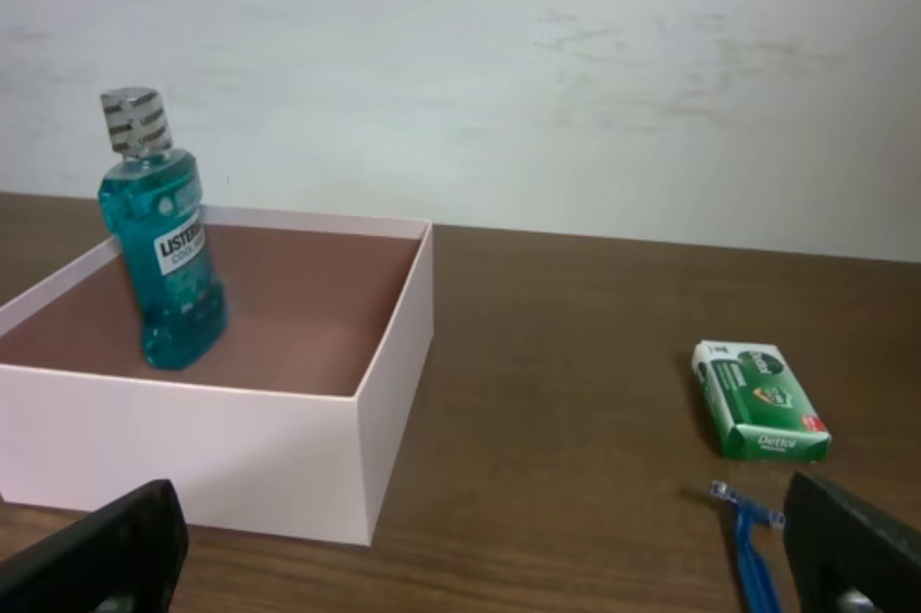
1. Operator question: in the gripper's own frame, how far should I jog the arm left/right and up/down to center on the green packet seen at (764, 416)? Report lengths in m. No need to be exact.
Right: 0.17 meters; down: 0.13 meters
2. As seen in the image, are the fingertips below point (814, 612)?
No
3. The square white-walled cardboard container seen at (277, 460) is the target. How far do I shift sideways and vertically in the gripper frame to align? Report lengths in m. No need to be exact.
Left: 0.08 meters; down: 0.10 meters
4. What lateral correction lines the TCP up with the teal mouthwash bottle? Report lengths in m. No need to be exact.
Left: 0.18 meters
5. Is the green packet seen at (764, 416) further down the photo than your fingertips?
No
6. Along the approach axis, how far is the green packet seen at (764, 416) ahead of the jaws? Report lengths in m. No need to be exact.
Approximately 0.21 meters
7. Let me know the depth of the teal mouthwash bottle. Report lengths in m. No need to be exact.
Approximately 0.34 meters
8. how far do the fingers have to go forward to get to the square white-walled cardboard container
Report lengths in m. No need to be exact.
Approximately 0.13 meters
